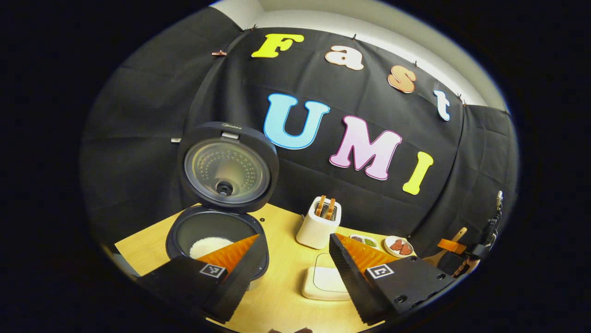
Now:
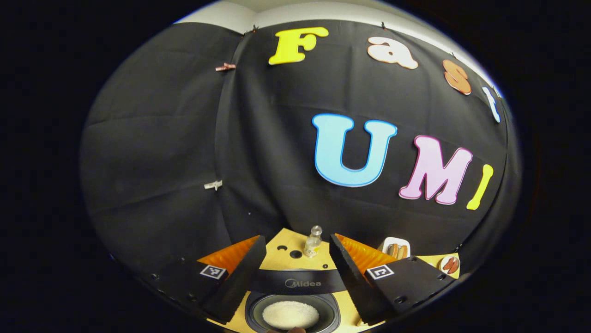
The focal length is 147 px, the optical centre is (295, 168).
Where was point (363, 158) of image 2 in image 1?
[301, 127]
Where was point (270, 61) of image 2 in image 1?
[253, 54]
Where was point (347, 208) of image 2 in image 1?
[284, 168]
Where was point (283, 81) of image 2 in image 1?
[256, 69]
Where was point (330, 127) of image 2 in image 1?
[280, 103]
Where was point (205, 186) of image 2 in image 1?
[172, 139]
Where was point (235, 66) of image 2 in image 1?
[226, 54]
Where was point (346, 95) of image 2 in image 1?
[297, 83]
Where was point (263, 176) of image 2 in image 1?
hidden
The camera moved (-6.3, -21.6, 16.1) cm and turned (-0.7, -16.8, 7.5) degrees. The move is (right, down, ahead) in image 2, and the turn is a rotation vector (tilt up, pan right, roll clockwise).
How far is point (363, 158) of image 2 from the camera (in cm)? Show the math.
Same point in image 1: (301, 127)
Lens distortion: too large to triangulate
Estimated depth ≈ 52.4 cm
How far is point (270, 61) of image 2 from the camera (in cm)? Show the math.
Same point in image 1: (253, 54)
Lens distortion: too large to triangulate
Estimated depth ≈ 54.2 cm
